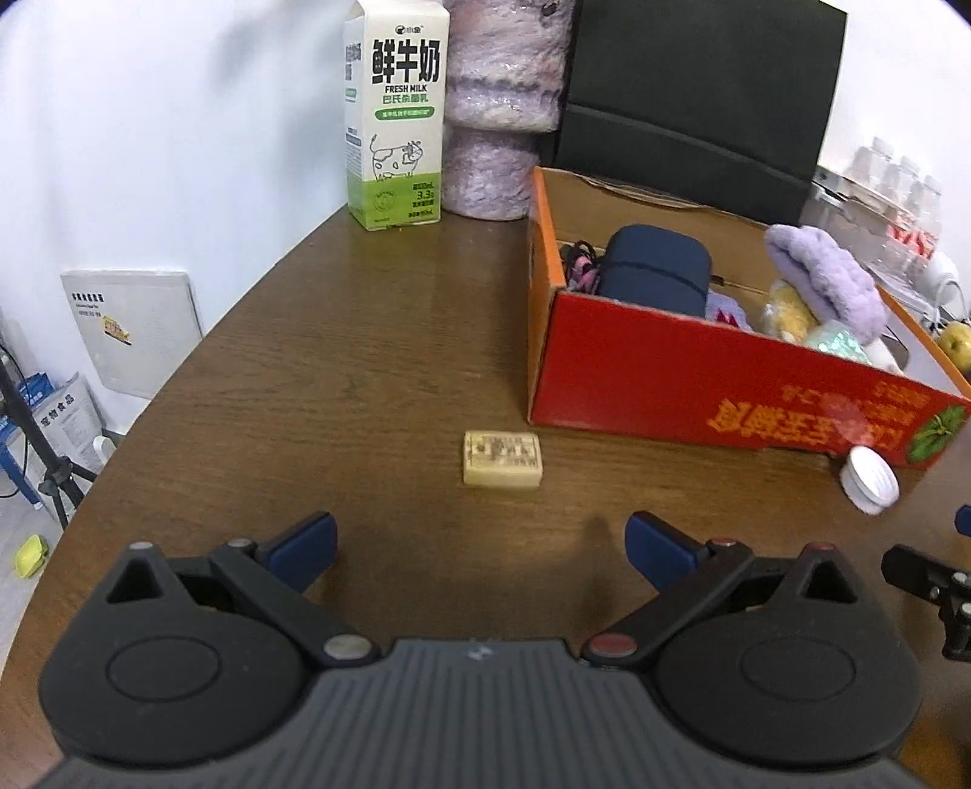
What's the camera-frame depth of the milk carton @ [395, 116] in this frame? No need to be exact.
12 inches

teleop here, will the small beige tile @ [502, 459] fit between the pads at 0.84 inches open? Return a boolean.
False

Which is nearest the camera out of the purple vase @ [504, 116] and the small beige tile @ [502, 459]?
The small beige tile

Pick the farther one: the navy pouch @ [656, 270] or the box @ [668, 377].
The navy pouch

